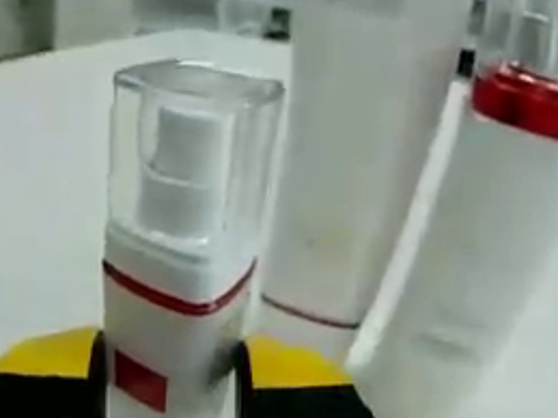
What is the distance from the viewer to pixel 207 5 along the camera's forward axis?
171.0 cm

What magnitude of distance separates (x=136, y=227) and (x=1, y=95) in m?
0.41

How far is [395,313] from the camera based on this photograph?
0.15 m

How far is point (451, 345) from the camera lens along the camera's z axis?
0.425 feet

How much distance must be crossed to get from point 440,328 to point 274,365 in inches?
2.32

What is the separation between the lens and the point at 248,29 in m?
1.96

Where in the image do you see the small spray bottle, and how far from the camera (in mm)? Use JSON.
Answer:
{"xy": [184, 257], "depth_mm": 83}

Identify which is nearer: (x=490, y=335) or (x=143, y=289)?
(x=143, y=289)

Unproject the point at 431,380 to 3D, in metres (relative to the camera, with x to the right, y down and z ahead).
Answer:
(0.052, 0.057, 0.137)

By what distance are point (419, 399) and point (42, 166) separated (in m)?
0.27

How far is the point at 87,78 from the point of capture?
0.48 metres

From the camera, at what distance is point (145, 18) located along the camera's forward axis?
5.825ft

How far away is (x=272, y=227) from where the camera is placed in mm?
161

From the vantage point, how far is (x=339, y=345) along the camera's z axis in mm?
161

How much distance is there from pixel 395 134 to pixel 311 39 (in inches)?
1.42

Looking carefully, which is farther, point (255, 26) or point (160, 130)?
point (255, 26)

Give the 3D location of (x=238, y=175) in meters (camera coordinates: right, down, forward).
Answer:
(-0.007, -0.006, 0.081)

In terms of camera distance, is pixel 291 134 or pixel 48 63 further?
pixel 48 63
